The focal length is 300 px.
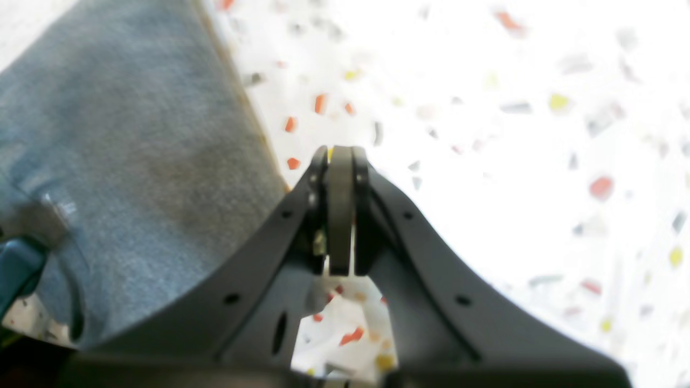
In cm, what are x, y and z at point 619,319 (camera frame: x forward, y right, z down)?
(17.2, 16.2, 7.4)

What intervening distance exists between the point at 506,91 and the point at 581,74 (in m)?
0.04

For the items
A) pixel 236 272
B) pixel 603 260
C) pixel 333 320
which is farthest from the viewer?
pixel 333 320

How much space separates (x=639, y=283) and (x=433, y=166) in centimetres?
13.3

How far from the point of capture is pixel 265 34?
0.593 ft

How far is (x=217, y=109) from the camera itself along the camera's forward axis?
18.8 cm

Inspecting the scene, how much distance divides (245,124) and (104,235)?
0.409 feet

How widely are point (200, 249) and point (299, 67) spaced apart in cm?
13.3

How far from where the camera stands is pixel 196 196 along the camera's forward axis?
19.1 cm

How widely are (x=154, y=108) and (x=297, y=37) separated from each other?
0.331ft

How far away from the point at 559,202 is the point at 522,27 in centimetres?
9.7

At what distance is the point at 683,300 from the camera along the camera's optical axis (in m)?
0.16

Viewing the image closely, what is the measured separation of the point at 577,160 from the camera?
0.526 ft

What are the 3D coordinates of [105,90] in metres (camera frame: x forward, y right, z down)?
(0.187, -0.153, -0.067)

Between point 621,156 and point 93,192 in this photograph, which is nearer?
point 621,156

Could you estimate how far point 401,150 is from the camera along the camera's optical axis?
181mm

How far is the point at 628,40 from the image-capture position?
14.2cm

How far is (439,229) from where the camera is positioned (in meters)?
0.19

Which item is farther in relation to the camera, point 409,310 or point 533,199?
point 533,199

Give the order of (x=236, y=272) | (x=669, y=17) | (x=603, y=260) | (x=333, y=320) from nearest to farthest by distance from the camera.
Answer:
1. (x=236, y=272)
2. (x=669, y=17)
3. (x=603, y=260)
4. (x=333, y=320)

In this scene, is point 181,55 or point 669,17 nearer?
point 669,17

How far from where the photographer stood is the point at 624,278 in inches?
6.57

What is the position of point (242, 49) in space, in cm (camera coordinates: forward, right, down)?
(18.6, -6.5, -9.1)
